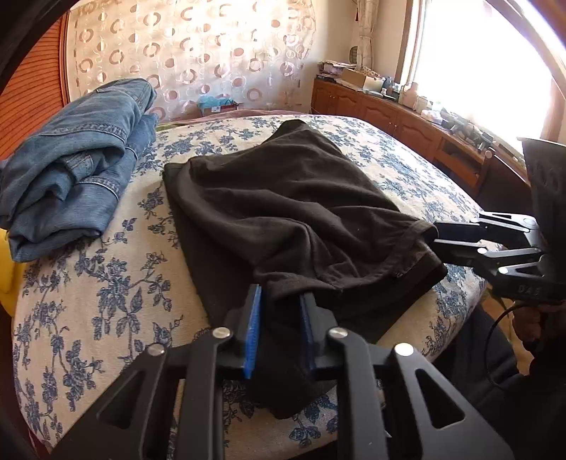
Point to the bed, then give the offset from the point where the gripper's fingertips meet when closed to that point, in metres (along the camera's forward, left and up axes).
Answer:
(106,283), offset (-0.004, 0.137, -0.004)

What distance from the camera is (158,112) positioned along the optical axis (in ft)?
4.912

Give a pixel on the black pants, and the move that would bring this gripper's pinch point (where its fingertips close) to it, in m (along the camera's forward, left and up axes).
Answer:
(283, 198), offset (0.041, -0.002, 0.063)

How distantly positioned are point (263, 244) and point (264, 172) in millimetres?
96

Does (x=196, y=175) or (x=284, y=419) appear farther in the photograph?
(x=196, y=175)

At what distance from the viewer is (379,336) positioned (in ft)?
0.402

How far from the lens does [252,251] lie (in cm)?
14.0

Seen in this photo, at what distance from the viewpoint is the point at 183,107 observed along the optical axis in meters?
1.586

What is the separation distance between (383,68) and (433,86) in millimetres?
520

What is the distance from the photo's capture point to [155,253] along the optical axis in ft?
0.504

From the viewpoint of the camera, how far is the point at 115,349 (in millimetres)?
96

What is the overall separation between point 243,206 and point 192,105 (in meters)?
2.005

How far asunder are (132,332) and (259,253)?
0.104 metres

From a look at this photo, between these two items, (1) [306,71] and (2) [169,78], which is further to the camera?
(1) [306,71]

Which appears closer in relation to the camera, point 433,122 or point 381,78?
point 433,122

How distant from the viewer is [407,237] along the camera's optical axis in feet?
0.449

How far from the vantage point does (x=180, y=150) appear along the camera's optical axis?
28.0cm

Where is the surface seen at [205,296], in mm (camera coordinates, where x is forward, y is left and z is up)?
(131, 49, -40)

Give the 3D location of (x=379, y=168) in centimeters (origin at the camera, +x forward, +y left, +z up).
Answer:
(29.5, -14.8, 10.0)
